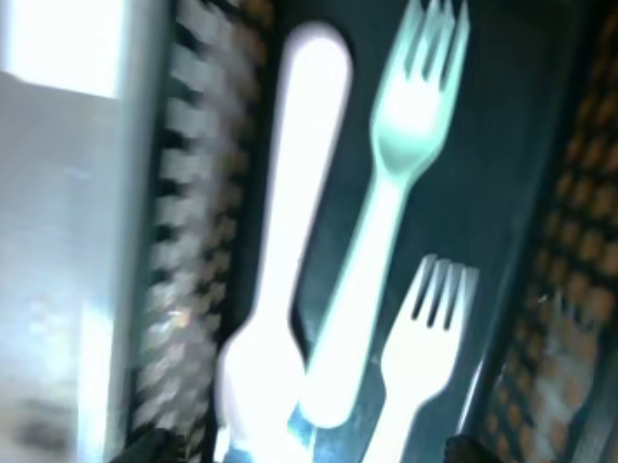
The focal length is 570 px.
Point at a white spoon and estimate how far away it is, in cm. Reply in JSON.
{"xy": [258, 359], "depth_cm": 22.1}
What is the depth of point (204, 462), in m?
0.24
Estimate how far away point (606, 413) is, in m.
0.13
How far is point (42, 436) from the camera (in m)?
0.27
